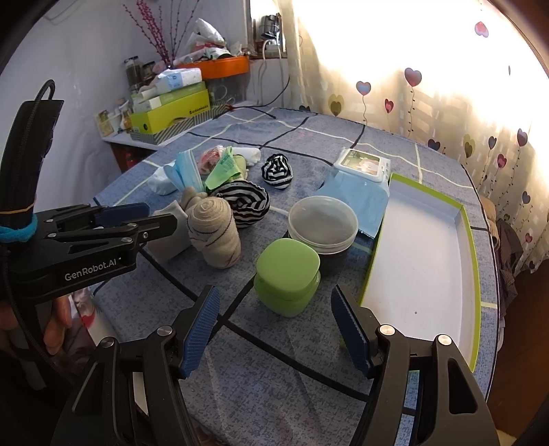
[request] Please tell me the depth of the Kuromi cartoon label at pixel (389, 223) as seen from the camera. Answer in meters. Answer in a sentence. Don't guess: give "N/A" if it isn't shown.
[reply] N/A
[request] Give the pixel coordinates of a small striped ball. Don't guess: give "N/A" if it isn't shown.
[reply] (277, 171)
[request] Locate a large striped sock ball and estimate the distance from the camera (meters). Don't guess: give "N/A" if it isn't shown.
[reply] (245, 202), 0.257 metres
